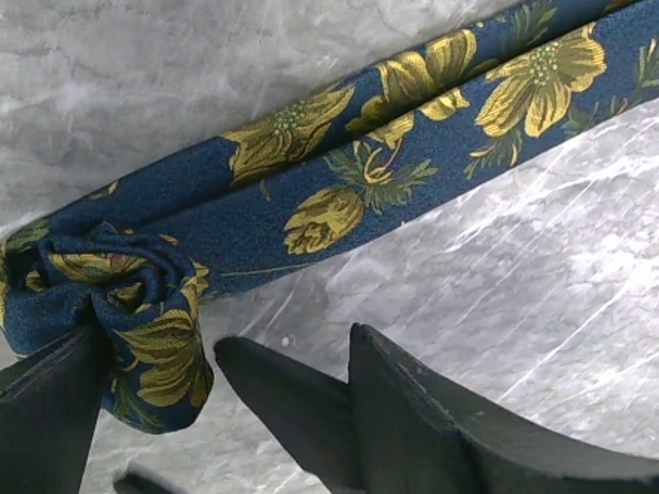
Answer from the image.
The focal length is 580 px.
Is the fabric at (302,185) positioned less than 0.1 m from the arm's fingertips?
Yes.

